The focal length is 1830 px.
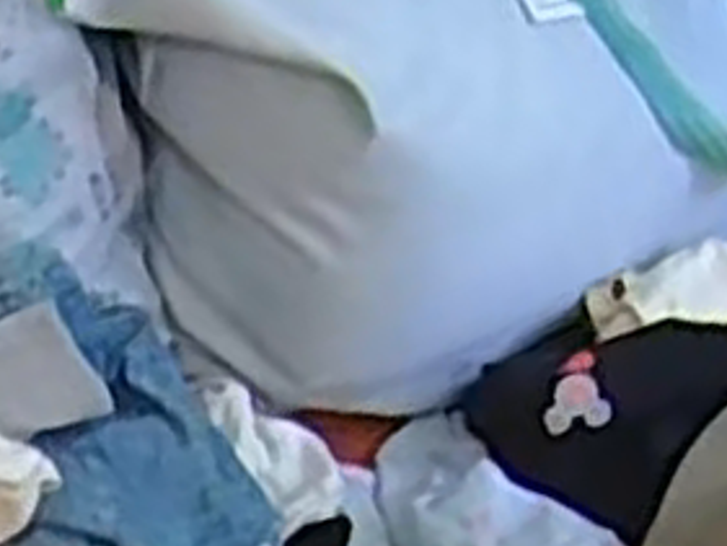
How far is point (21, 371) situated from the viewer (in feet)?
3.111

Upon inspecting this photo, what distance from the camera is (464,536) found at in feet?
3.604

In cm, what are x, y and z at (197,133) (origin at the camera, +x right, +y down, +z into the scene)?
(-10.4, -8.8, 114.9)

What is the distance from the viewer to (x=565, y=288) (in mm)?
1255

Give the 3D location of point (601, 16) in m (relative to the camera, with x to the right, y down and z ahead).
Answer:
(0.153, -0.165, 1.182)

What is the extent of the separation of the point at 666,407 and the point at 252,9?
1.163ft

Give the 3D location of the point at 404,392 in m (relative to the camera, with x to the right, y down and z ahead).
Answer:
(0.028, 0.080, 1.238)

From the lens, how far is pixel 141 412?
3.352 feet

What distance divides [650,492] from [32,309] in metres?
0.391

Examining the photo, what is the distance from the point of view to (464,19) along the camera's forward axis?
1117 mm

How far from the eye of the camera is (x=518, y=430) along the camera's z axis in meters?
1.162

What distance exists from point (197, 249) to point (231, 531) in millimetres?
242

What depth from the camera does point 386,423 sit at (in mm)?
1253

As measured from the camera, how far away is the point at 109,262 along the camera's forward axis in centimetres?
118.8

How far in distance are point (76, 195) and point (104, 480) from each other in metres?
0.246

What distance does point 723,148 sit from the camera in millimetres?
1263
